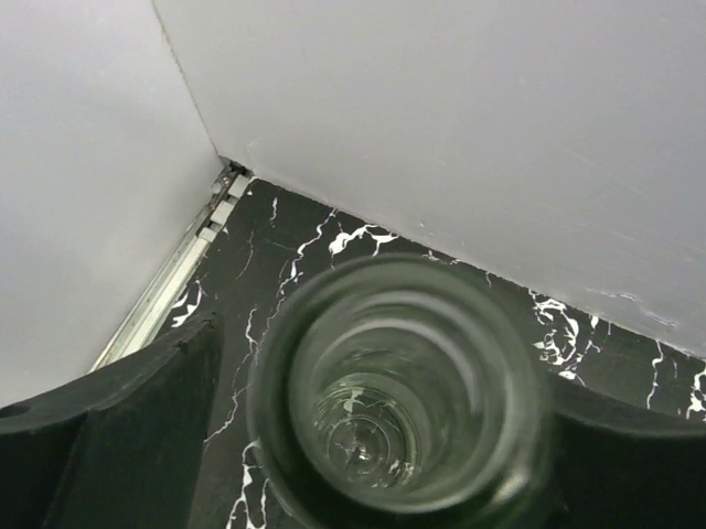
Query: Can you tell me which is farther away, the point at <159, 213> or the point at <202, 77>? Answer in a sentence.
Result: That's the point at <159, 213>.
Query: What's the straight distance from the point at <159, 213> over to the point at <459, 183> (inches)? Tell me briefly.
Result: About 9.2in apart.
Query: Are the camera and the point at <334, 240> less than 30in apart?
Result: yes
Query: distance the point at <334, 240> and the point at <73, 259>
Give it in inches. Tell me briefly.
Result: Roughly 7.3in.
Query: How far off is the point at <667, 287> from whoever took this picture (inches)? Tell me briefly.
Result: Somewhere near 11.8in.
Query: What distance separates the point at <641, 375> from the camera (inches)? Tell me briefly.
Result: Depth: 13.5in.
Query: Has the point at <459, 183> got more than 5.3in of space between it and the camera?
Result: yes
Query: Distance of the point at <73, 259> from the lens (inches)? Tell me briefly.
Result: Roughly 12.2in from the viewpoint.
